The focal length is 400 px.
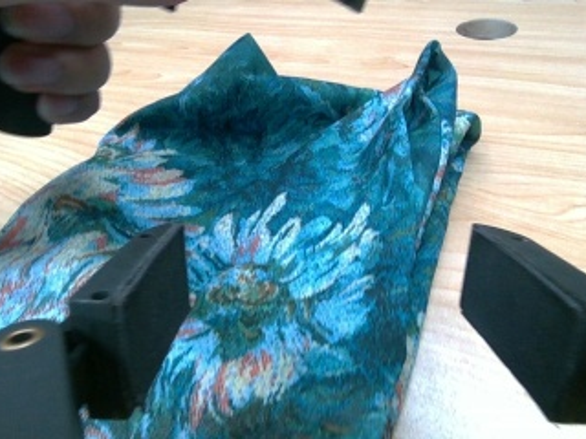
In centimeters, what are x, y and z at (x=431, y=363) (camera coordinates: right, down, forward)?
(5.1, 5.3, 14.6)

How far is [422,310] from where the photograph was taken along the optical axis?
0.501ft

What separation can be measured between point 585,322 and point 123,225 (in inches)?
6.40

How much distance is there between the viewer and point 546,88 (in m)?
0.269

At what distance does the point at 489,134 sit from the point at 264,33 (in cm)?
27.1

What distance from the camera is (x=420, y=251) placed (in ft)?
0.557

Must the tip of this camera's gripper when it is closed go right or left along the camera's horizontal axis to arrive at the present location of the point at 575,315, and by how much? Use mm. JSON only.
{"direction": "right", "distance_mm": 36}

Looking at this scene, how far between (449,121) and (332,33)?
9.80 inches

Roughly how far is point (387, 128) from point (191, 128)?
0.366ft

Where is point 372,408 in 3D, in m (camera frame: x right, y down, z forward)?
(0.024, 0.057, 0.119)

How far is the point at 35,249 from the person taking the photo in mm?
154

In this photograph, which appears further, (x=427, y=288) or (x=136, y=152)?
(x=136, y=152)

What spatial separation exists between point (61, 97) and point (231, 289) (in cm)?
9.8

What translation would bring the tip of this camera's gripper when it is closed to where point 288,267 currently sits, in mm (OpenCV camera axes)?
(-10, 13, 47)

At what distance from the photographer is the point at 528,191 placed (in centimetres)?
20.2

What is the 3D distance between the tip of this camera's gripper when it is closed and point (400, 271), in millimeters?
36

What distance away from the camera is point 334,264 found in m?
0.150

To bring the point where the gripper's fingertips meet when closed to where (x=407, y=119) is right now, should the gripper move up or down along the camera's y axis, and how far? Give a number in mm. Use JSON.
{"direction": "up", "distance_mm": 53}

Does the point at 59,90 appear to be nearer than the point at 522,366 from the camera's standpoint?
No

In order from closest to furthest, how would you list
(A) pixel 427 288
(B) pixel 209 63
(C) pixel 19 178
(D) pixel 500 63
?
(A) pixel 427 288
(C) pixel 19 178
(D) pixel 500 63
(B) pixel 209 63

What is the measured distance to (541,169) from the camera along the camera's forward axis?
0.213m

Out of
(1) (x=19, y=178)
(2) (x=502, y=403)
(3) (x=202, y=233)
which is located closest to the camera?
(2) (x=502, y=403)

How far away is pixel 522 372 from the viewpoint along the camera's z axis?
2.98 inches

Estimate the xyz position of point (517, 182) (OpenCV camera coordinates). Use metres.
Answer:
(0.117, -0.020, 0.208)

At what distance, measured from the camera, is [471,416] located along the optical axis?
0.132 meters

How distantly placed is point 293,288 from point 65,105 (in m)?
0.112

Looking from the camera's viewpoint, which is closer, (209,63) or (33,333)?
(33,333)
